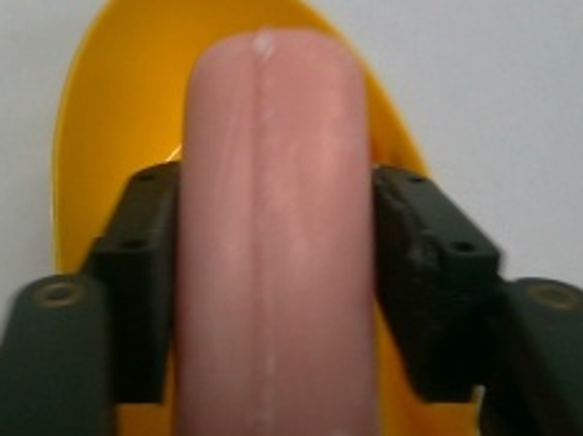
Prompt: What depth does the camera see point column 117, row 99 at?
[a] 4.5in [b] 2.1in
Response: a

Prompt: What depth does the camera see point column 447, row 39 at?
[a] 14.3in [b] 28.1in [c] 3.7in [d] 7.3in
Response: d

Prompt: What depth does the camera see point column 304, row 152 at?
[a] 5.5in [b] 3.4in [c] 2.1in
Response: b

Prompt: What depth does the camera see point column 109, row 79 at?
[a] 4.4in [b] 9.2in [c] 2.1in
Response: a

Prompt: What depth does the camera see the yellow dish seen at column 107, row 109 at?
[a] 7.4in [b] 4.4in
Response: b

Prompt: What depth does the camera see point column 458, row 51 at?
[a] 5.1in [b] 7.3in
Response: b

